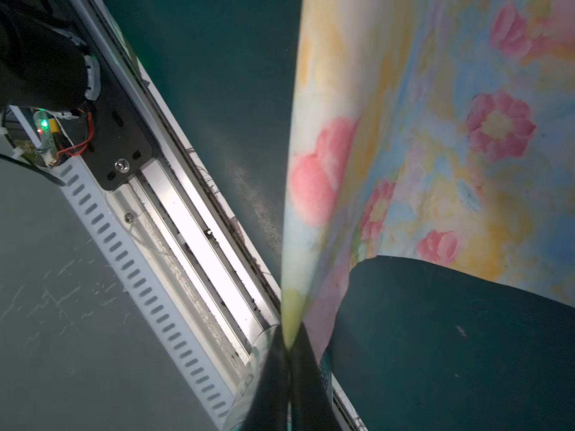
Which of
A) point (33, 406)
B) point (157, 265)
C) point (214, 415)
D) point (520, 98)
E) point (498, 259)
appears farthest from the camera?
point (33, 406)

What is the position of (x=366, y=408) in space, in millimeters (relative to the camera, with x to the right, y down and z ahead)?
(80, 183, 258)

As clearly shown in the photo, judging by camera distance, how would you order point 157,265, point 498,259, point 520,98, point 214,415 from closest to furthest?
point 520,98
point 498,259
point 157,265
point 214,415

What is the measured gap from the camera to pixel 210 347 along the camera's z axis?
266 mm

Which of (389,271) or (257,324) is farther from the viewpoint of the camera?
(257,324)

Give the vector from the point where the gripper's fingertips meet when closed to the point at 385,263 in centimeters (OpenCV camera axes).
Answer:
(9.1, -0.5, 12.7)

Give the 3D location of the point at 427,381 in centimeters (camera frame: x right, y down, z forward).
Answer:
(13.4, 14.9, 24.4)

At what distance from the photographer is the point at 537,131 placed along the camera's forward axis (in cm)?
17.2

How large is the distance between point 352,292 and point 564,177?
0.18m

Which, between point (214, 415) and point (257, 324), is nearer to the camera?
point (257, 324)

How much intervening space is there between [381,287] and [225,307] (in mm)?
157

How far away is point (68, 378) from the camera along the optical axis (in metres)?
0.30

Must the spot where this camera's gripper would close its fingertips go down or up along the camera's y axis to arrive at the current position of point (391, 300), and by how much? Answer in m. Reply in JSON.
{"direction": "down", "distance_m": 0.028}

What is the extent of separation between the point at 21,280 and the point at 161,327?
0.583ft

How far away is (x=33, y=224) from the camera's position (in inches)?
10.39

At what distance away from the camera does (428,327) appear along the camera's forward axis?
0.761ft

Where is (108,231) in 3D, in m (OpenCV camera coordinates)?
(-0.189, 0.015, 0.253)

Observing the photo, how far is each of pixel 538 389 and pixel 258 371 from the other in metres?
0.25

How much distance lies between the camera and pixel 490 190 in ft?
0.62

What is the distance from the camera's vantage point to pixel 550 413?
23.5 cm

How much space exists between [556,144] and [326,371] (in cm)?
25.0

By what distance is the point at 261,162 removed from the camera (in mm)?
219

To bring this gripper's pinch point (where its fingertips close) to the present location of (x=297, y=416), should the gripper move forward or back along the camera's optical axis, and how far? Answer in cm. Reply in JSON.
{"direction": "back", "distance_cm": 3.6}

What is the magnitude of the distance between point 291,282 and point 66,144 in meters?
0.27

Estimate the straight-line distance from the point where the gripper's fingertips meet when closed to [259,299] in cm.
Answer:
15.6

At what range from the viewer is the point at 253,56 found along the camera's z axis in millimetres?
200
